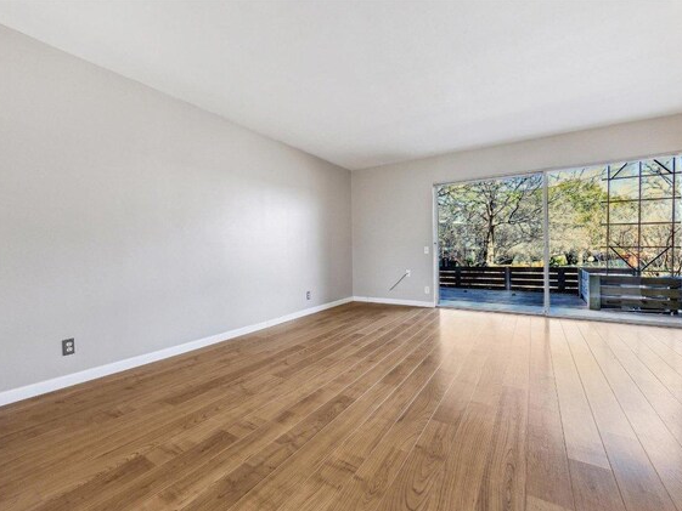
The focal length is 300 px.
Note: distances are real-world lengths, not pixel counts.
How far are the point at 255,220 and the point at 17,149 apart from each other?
2.19 m

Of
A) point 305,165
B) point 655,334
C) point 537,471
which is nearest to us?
point 537,471

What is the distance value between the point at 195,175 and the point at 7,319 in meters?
1.89

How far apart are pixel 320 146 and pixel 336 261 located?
2012mm

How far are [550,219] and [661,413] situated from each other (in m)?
3.16

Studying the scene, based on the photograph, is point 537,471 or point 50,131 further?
point 50,131

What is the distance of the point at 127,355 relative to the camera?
2.66 meters

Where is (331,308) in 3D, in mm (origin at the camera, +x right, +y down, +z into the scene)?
(-174, 922, 5244)

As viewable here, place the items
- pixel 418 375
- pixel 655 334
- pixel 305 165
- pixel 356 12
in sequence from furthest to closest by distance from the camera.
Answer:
1. pixel 305 165
2. pixel 655 334
3. pixel 418 375
4. pixel 356 12

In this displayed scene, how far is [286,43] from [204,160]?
1608 mm

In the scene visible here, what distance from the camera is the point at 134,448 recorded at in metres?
1.58

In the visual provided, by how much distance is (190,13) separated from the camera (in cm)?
196

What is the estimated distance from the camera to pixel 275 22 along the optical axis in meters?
2.06

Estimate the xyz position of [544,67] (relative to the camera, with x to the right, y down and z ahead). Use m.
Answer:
(1.74, -1.62, 2.63)

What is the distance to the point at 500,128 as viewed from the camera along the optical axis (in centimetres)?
396

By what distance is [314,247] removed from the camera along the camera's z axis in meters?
5.00

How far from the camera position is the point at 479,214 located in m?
5.46

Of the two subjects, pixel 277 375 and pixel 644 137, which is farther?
pixel 644 137

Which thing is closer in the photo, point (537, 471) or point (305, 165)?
point (537, 471)

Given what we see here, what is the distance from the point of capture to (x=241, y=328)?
3.71 metres

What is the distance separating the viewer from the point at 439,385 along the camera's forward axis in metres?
2.28

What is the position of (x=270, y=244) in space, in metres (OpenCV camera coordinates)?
(-0.97, -0.15, 4.16)

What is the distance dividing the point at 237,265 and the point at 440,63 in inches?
116
